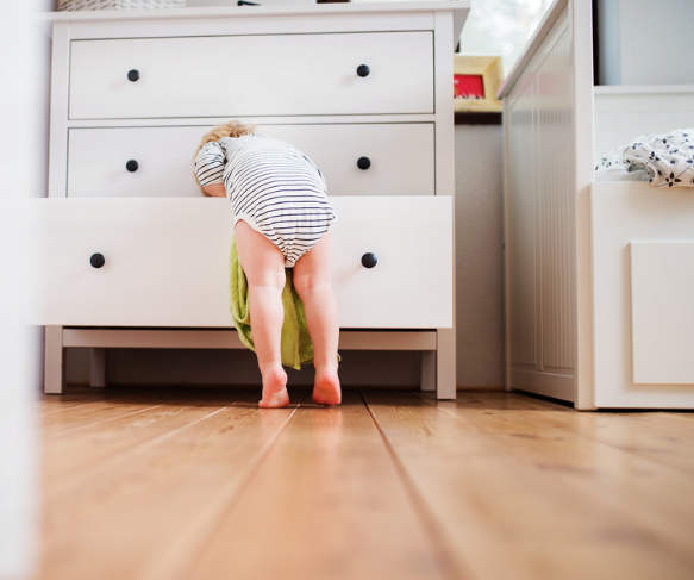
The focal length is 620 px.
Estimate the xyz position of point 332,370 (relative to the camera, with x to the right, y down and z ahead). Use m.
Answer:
(-0.02, 0.14, 1.07)

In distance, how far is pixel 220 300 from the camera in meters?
1.22

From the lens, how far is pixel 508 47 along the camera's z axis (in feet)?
6.75

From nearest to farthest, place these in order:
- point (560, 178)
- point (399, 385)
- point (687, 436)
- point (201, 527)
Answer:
point (201, 527)
point (687, 436)
point (560, 178)
point (399, 385)

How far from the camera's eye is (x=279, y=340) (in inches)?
42.1

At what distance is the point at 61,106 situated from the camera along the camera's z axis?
1.50 m

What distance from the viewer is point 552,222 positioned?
136cm

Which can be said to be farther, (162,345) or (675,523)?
(162,345)

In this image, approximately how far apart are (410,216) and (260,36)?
641 millimetres

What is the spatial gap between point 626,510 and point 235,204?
887 millimetres

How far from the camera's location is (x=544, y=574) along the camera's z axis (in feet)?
0.95

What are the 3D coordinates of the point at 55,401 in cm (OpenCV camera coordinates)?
(-56, 22, 120)

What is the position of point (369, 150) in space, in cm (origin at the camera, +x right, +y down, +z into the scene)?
(5, -33, 147)

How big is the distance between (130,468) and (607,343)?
2.94ft

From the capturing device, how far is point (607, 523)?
38 centimetres

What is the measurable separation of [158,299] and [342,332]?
1.34 ft

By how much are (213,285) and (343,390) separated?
0.60 metres

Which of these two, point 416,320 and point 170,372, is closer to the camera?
point 416,320

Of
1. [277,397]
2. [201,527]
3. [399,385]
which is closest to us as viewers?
[201,527]

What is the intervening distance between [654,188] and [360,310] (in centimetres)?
58

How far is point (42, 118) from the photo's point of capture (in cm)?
168

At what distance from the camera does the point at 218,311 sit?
1219 mm

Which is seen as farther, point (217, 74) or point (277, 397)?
point (217, 74)
